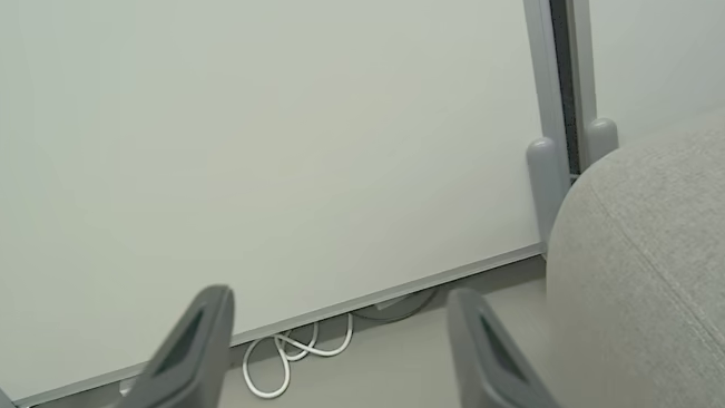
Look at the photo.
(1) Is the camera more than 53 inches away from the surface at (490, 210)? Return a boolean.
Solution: false
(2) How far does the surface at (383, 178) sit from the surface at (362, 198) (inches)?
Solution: 1.6
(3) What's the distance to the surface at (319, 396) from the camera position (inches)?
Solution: 31.1
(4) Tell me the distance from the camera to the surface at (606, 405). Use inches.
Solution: 14.6
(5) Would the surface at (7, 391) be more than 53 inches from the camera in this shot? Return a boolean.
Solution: false
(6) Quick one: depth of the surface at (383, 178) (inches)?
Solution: 29.8
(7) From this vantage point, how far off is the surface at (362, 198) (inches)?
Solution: 30.3
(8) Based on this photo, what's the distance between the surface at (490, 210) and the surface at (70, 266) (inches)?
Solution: 24.4
